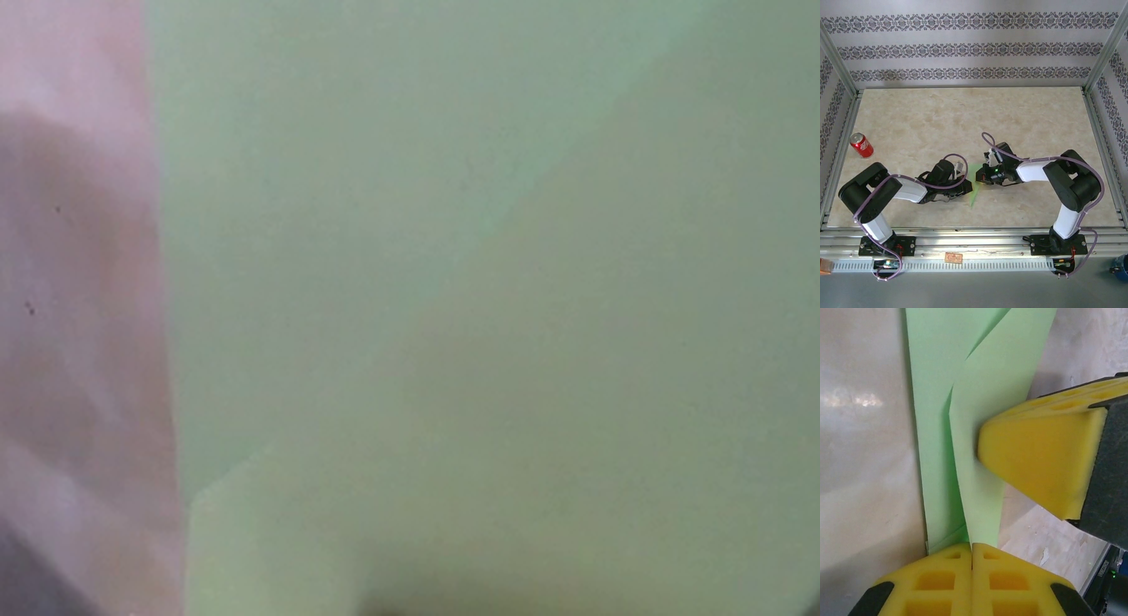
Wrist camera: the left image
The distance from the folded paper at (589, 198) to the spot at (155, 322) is six centimetres.
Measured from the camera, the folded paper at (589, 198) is seven centimetres away.
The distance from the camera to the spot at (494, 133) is seven centimetres.
